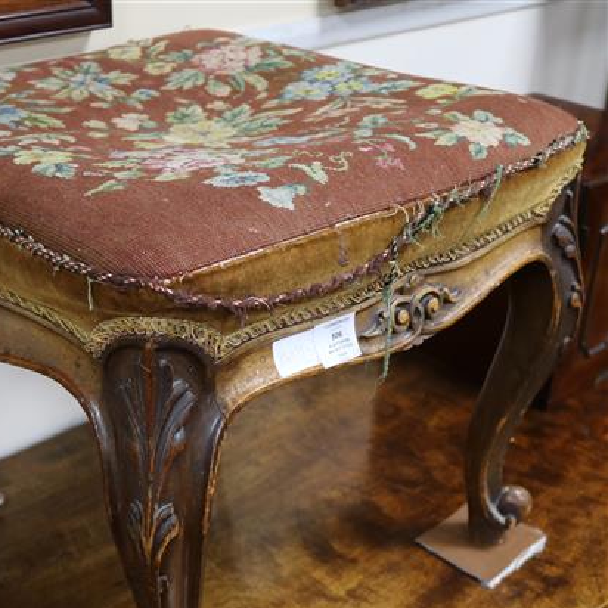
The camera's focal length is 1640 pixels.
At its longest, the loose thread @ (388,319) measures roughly 0.3 ft.
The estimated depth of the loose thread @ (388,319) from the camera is 4.3 ft.
